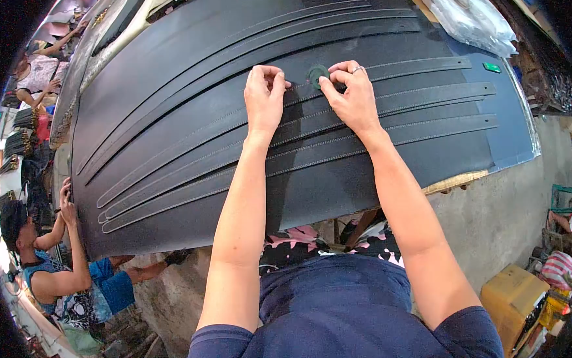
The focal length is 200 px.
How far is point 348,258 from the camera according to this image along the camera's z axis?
37.9 centimetres

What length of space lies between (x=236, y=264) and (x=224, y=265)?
18 millimetres

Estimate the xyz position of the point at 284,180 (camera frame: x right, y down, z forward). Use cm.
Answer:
(-0.3, 0.2, 32.6)

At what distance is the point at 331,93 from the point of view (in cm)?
27.4

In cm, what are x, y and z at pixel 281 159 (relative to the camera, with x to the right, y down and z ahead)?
(-0.8, -3.1, 32.5)

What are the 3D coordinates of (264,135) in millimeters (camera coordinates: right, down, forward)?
(-32, -65, 291)

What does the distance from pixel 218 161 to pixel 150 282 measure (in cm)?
184.2

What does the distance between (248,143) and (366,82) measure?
196mm

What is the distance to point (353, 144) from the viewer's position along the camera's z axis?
0.311 meters

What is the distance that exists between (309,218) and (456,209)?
1.218 meters

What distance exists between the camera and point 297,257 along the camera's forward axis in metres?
0.394

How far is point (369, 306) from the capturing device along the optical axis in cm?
23.8

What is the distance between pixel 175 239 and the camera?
1.150ft

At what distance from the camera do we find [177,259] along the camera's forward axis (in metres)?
1.277

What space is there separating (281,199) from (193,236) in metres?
0.190

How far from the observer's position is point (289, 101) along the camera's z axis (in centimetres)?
32.6

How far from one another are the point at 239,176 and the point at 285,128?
0.365ft

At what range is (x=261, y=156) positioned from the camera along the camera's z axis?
297 mm
